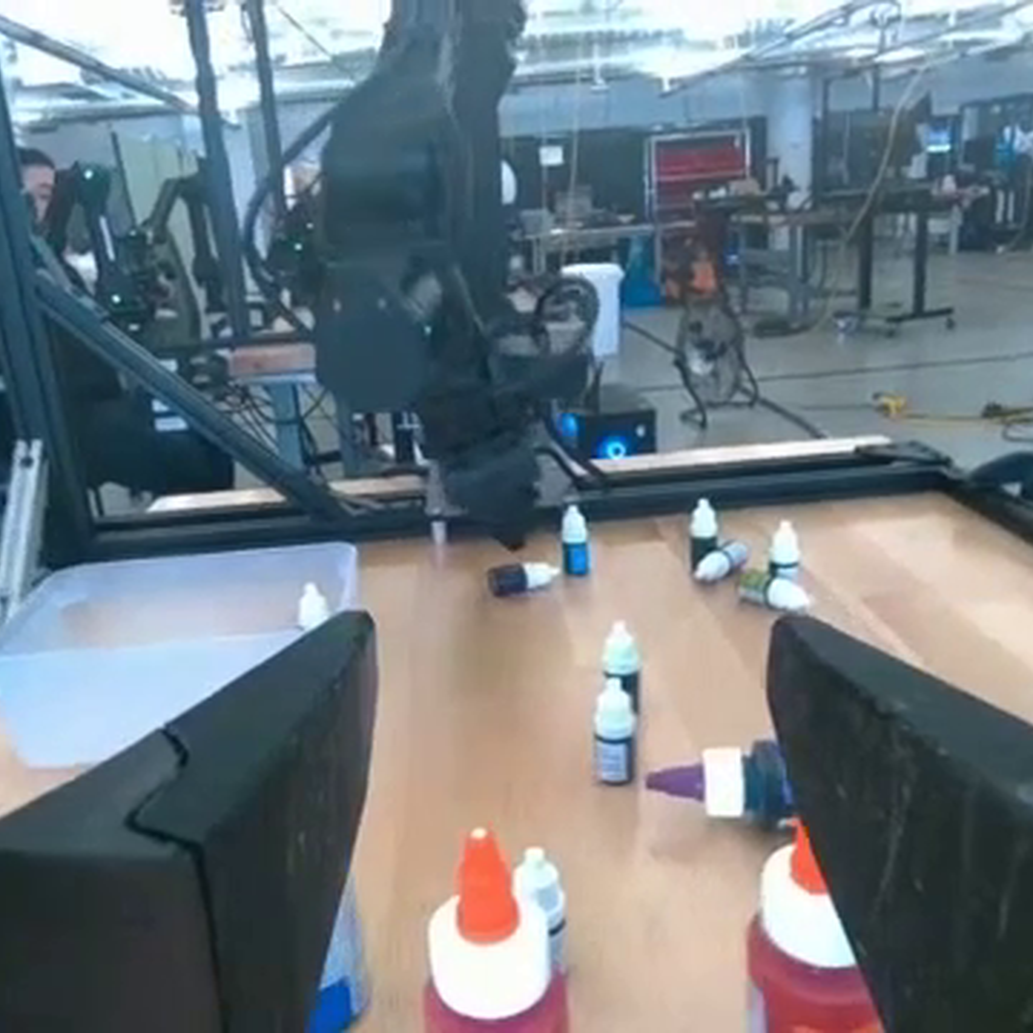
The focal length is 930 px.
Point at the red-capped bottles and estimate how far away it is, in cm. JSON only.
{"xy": [486, 916], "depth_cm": 20.5}
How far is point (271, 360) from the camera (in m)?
1.96
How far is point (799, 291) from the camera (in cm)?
472.9
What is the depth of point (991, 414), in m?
3.75
